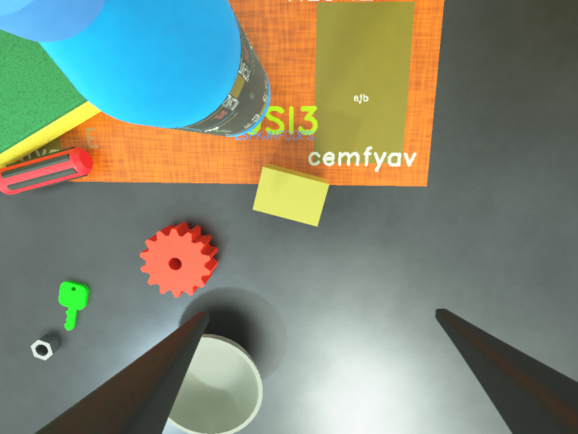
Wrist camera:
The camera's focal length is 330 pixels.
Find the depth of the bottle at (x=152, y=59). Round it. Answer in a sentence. Looking through the camera, the bottle at (x=152, y=59) is about 8 cm away.
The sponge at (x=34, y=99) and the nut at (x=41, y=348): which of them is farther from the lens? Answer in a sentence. Of the sponge at (x=34, y=99) and the nut at (x=41, y=348), the one farther from the camera is the nut.
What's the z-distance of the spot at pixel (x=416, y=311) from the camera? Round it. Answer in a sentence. Along the camera's viewing axis, the spot at pixel (x=416, y=311) is 25 cm out.
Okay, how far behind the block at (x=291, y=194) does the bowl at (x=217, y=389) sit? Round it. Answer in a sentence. With the block at (x=291, y=194) set to zero depth, the bowl at (x=217, y=389) sits at 7 cm.
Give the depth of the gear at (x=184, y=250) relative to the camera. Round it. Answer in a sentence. Relative to the camera, the gear at (x=184, y=250) sits at a depth of 23 cm.
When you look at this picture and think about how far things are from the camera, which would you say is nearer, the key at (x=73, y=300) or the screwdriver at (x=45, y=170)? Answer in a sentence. The key at (x=73, y=300) and the screwdriver at (x=45, y=170) differ in depth, and the closer of them is the screwdriver.
